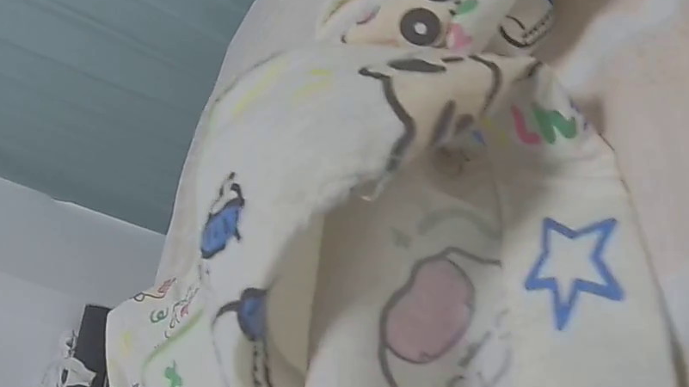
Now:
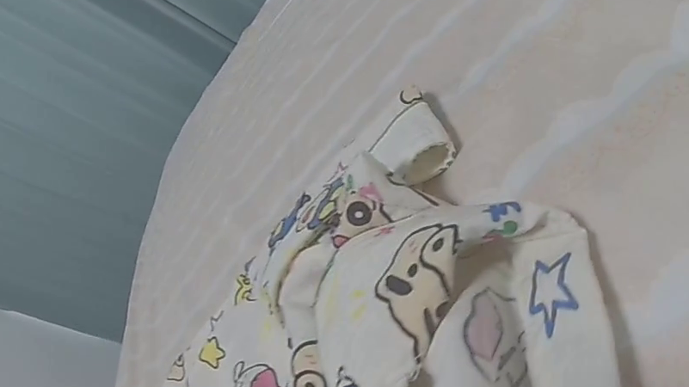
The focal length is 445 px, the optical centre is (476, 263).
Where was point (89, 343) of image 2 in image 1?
[142, 235]
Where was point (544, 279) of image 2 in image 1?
moved
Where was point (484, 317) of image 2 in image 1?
moved
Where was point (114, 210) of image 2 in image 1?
[181, 102]
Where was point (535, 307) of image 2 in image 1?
moved
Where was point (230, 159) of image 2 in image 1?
[312, 5]
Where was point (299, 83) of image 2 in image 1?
out of view
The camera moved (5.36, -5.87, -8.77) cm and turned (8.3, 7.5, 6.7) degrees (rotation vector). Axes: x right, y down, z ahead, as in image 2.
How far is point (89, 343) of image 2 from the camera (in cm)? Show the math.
In image 1: (142, 235)
Lens distortion: too large to triangulate
Depth by eye ~ 177.1 cm
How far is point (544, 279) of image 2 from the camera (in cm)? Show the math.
In image 1: it moved, so can't triangulate
Depth by eye ~ 14.5 cm
